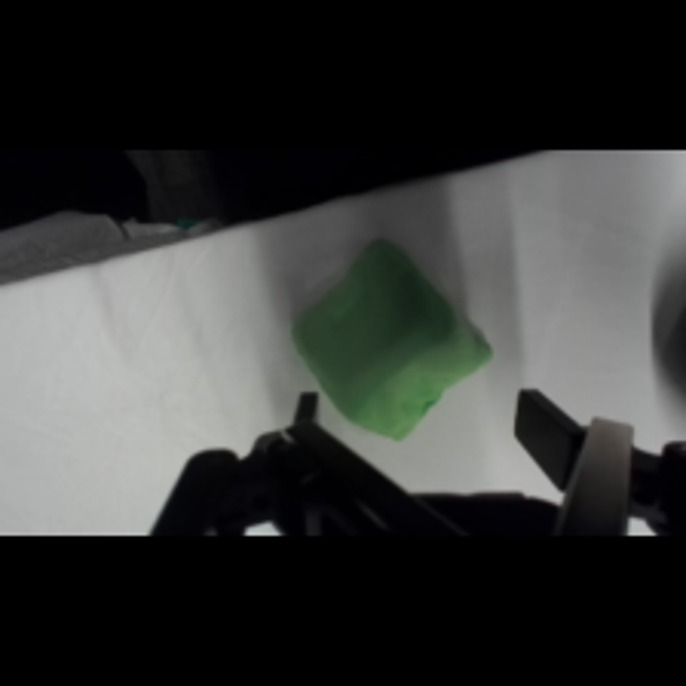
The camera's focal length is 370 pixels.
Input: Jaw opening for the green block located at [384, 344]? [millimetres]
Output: 80 mm.
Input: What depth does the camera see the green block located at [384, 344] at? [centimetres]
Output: 20.0 cm.
